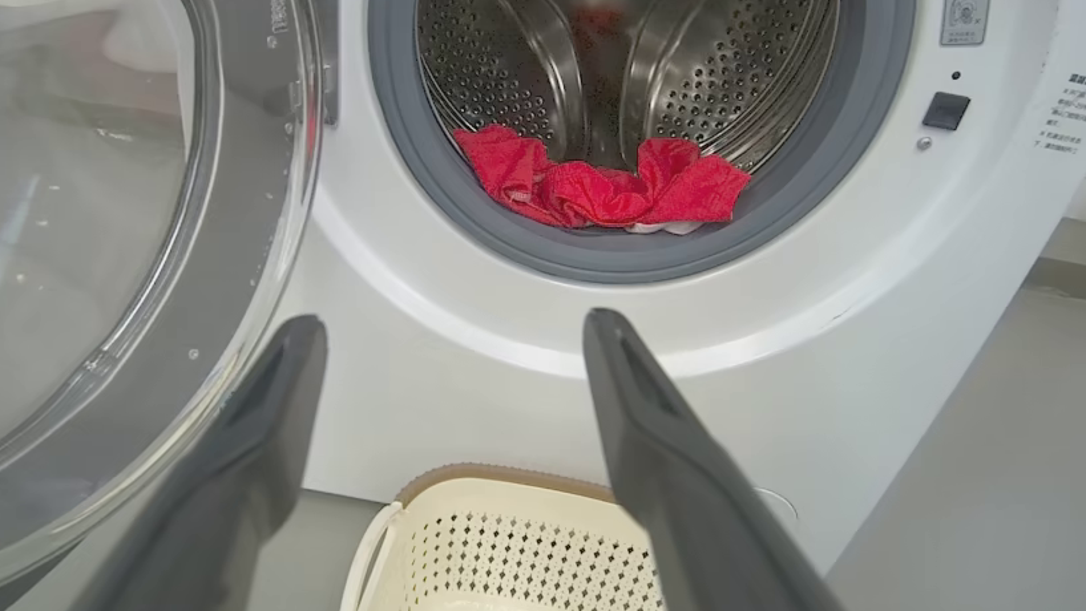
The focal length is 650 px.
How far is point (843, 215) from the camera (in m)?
0.47
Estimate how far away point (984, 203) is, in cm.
42.5
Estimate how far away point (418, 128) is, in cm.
50.8
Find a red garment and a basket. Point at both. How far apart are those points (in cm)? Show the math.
Red garment: pixel (683, 187), depth ≈ 52.3 cm
Basket: pixel (501, 606), depth ≈ 59.8 cm
Offset in the image plane ≈ 40.5 cm
Depth offset = 59.8 − 52.3 = 7.5 cm
Distance = √(offset in the image plane² + depth offset²) = √(40.5² + 7.5²) = 41.2 cm
